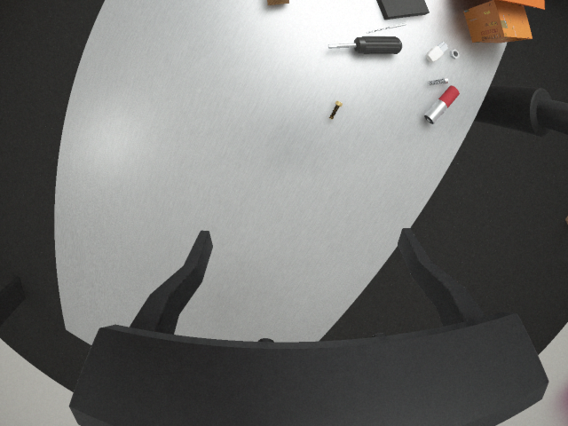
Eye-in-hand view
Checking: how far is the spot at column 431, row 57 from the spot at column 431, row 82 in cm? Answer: about 3.7 centimeters
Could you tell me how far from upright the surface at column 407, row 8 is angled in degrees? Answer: about 90°
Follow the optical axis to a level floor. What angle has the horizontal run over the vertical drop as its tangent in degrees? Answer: about 24°
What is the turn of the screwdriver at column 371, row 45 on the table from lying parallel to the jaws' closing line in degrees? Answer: about 8°
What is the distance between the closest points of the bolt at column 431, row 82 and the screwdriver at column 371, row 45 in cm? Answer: about 5.8 centimeters
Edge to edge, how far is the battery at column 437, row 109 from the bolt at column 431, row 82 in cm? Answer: about 0.5 centimeters
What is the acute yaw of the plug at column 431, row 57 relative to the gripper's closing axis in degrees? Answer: about 44°
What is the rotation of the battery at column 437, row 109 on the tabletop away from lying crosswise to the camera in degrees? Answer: about 50°
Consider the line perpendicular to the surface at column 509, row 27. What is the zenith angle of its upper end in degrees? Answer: about 0°
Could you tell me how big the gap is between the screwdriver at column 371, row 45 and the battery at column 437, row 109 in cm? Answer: about 8.5 centimeters
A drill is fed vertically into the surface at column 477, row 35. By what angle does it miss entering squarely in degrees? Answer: about 90°
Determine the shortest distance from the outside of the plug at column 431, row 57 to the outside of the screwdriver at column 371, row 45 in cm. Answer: about 4.3 centimeters
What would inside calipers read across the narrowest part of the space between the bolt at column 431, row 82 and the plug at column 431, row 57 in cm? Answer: about 2.5 centimeters
